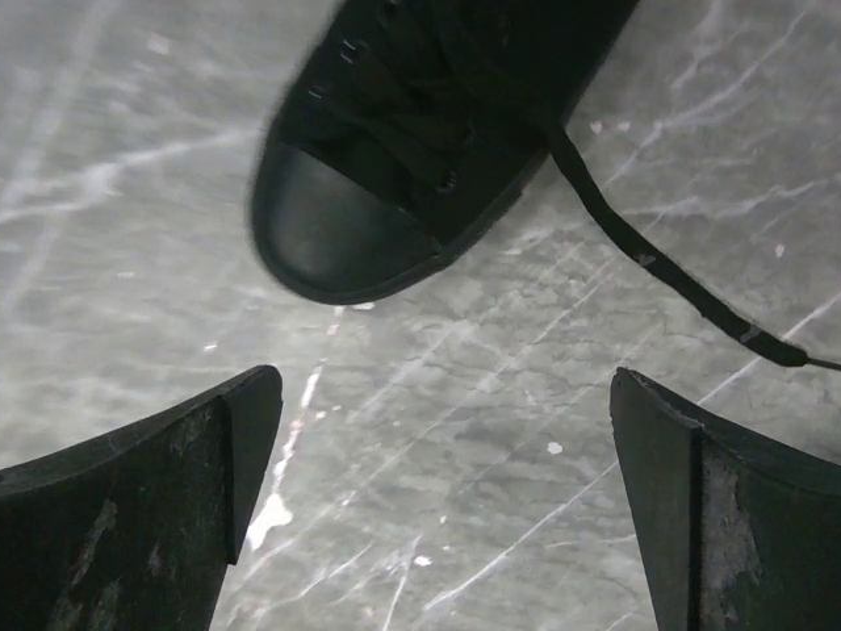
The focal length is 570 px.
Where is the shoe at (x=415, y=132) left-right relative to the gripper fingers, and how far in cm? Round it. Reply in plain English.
The side offset from the fingertips to the shoe at (x=415, y=132) works out to 1 centimeter left.
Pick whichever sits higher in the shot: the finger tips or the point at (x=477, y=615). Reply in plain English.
In the shot, the finger tips appear higher than the point at (x=477, y=615).
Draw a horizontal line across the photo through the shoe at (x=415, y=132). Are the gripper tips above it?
No.
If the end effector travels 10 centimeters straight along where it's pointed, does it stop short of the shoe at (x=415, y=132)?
no
